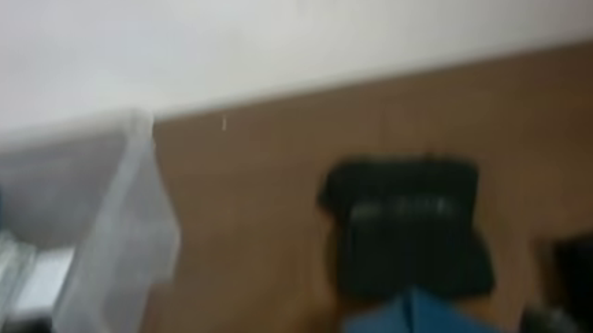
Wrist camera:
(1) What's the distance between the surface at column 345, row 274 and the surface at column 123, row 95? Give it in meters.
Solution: 0.437
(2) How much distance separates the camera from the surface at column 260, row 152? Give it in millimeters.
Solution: 536
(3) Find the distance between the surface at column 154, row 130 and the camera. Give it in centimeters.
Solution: 61.5
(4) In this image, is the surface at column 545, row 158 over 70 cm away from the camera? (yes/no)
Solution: no
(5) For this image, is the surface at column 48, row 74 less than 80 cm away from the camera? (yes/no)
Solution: yes
